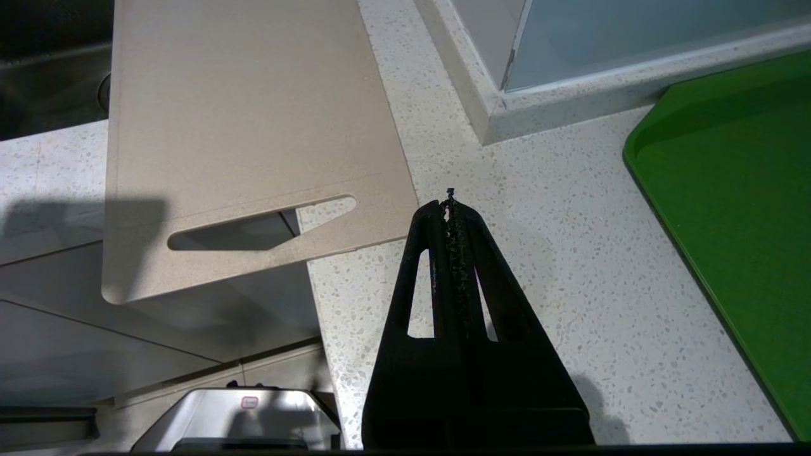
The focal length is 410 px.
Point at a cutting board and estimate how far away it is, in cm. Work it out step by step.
Position in the image: (247, 120)
Endpoints: (108, 152), (403, 152)
Apparent size = 403 - 108 = 295 px
Actual size ≈ 24.1 cm
Depth = focal length * actual size / apparent size = 410 * 24.1 / 295 = 33.5 cm
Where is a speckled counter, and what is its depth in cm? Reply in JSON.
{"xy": [570, 266], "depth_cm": 30.8}
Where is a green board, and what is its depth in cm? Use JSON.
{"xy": [735, 171], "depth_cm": 34.1}
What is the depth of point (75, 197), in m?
0.352
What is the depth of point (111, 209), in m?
0.315
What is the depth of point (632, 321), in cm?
28.9
